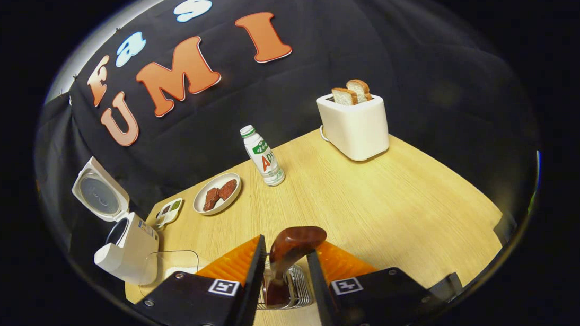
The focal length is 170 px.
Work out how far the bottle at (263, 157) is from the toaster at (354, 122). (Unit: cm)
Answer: 24.3cm.
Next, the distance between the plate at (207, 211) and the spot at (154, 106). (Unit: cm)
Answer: 60.6cm.
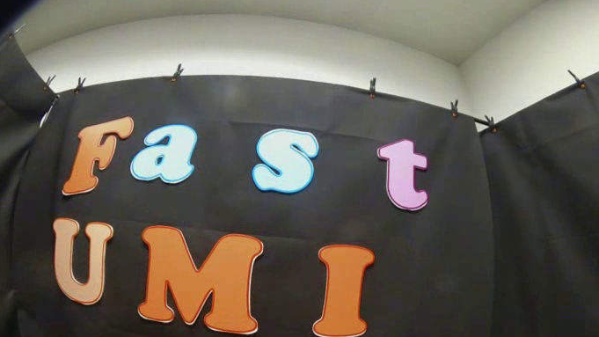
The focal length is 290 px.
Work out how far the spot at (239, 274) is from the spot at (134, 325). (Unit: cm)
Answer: 40.2cm.
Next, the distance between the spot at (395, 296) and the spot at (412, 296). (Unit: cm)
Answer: 6.0cm.
